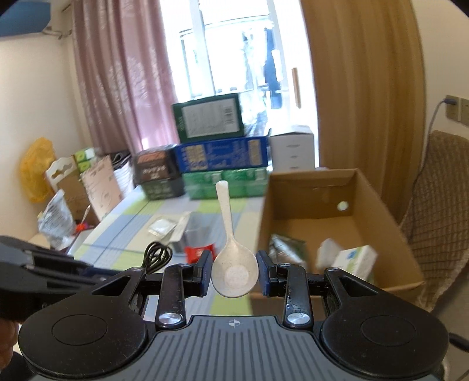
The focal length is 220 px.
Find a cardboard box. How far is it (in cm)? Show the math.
Location: (292, 146)
Opposite edges: (270, 149), (314, 146)
Size in the image = sqrt((314 - 270)^2 + (149 - 146)^2) = 44 px
Real size: about 12.3 cm
Distance = focal length * real size / size in the image = 220 * 12.3 / 44 = 61.5 cm
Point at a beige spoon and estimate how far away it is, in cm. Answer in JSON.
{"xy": [235, 270], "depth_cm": 13.4}
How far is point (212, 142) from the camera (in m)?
0.598
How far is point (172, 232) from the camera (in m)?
0.537
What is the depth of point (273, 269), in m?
0.102
